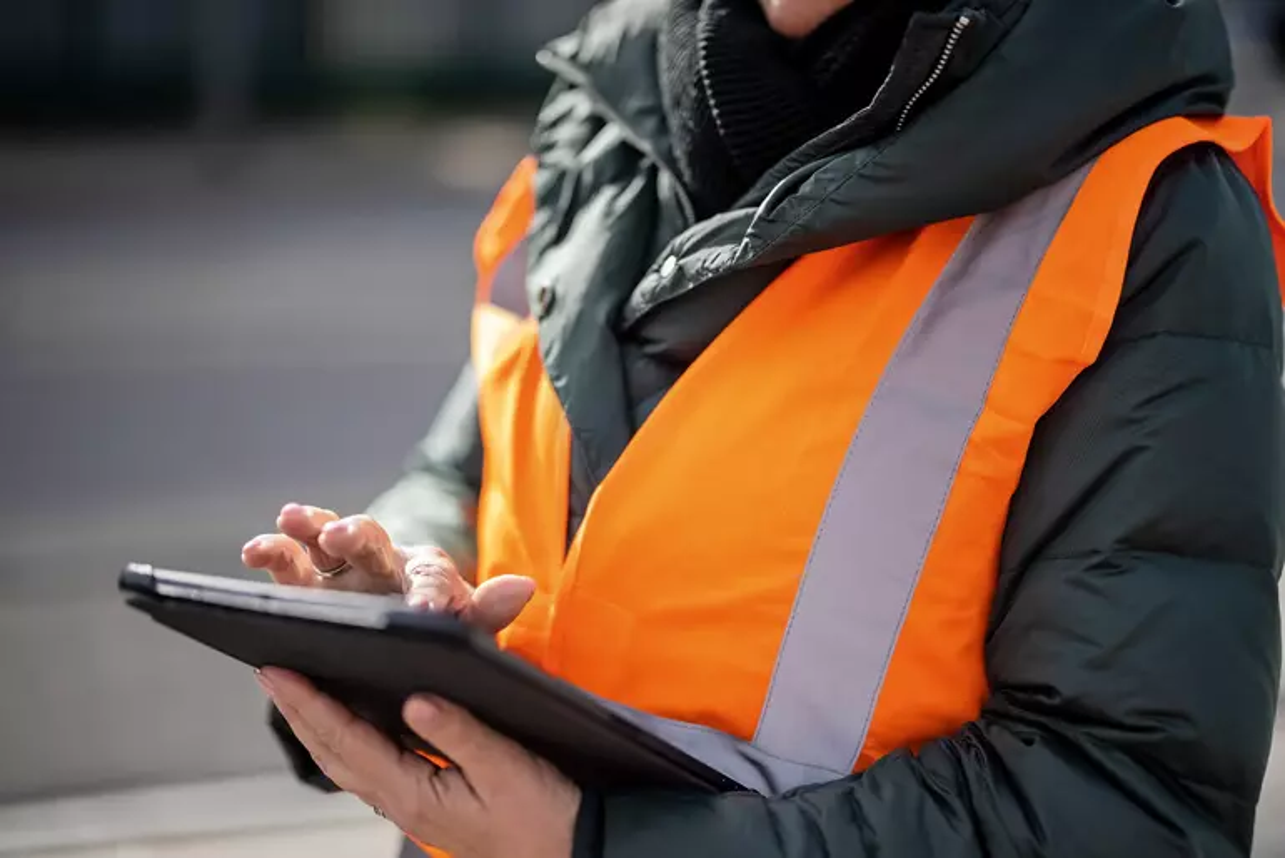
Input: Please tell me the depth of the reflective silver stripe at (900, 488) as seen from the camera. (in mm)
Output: 995
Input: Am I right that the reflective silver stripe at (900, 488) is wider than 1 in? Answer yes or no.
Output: yes
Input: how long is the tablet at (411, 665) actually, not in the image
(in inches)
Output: 10.5
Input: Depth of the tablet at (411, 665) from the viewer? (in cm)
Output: 89.5
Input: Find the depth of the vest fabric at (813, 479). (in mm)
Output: 1012
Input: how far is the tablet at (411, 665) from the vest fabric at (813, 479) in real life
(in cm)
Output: 21.7
